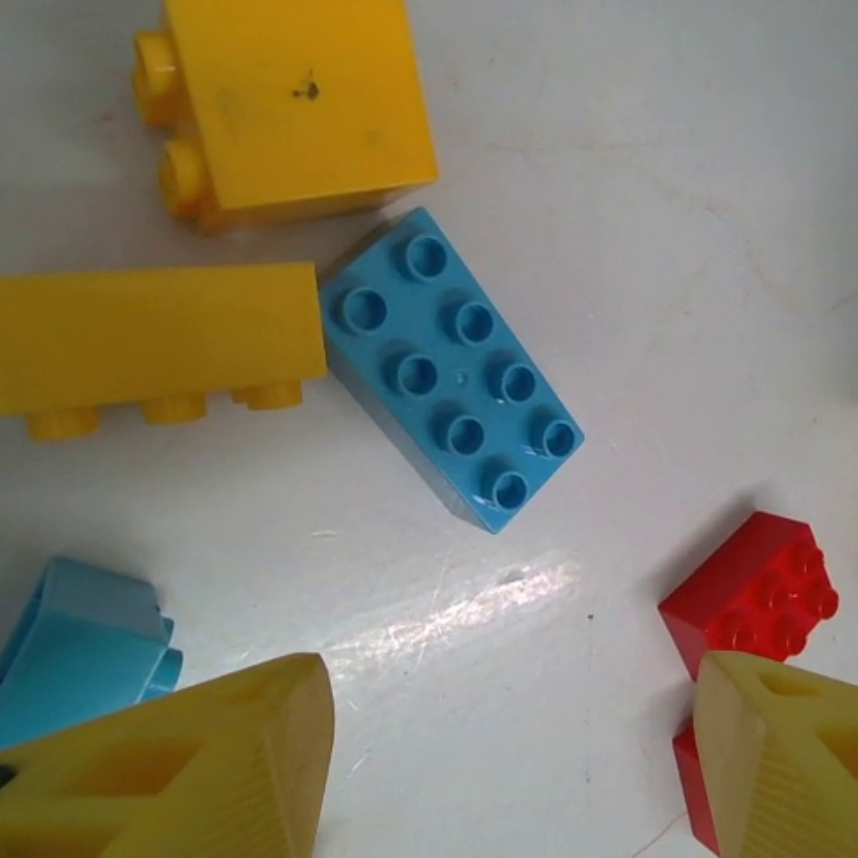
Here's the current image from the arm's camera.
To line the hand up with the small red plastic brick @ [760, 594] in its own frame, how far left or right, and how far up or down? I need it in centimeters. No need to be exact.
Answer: Move the gripper 7 centimeters right and 6 centimeters down.
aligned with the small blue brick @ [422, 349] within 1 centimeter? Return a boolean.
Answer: false
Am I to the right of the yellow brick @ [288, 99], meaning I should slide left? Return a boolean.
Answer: true
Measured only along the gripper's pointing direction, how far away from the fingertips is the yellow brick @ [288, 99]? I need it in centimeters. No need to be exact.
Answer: 5 centimeters or so.
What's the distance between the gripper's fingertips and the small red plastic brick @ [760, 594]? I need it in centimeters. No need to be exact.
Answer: Approximately 13 centimeters.
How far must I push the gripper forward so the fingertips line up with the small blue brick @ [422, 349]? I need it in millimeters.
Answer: 63 millimeters.
